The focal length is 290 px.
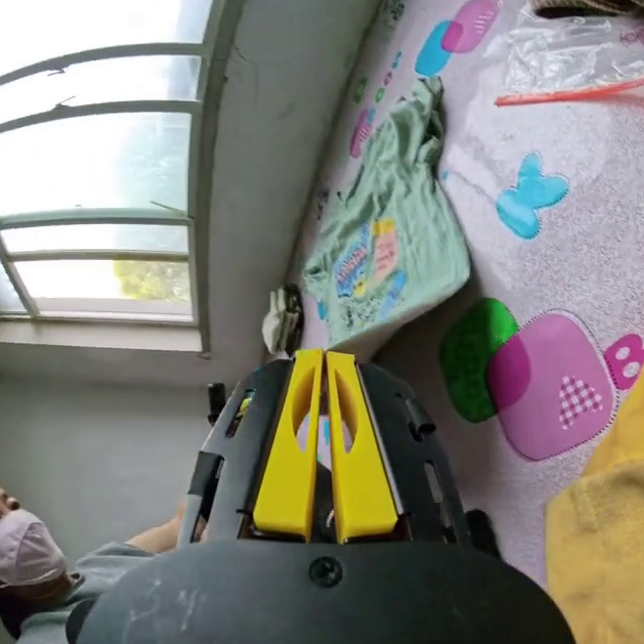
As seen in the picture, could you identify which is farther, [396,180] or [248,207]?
[248,207]

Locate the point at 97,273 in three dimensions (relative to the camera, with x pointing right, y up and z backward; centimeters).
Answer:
(-152.9, 36.1, -162.1)

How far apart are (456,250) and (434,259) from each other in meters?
0.05

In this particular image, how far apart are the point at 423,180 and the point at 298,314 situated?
2.733 feet

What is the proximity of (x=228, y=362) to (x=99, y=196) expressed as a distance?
1.55 m

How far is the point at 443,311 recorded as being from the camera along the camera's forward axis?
42.7 centimetres

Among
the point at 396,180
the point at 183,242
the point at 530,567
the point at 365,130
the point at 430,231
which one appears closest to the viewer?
the point at 530,567

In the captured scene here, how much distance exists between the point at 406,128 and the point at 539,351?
450 millimetres

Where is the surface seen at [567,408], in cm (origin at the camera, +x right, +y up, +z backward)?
(25.3, -8.2, -22.2)

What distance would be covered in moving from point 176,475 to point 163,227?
194.9cm

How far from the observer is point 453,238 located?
0.41m

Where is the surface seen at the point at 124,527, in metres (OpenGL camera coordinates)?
(-1.661, -1.648, -1.653)

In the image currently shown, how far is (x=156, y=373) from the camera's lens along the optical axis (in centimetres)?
221.4

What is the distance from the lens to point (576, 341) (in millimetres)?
223

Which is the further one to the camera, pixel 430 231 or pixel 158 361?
pixel 158 361

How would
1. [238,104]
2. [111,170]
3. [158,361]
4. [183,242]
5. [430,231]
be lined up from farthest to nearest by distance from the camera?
[158,361], [183,242], [111,170], [238,104], [430,231]

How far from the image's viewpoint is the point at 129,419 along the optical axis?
2113mm

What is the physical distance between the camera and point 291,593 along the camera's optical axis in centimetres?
3.6

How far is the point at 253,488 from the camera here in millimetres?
61

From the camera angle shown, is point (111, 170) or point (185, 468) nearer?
point (111, 170)

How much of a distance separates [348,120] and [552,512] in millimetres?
1136

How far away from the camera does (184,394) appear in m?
2.43

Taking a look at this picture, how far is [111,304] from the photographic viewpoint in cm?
185.7
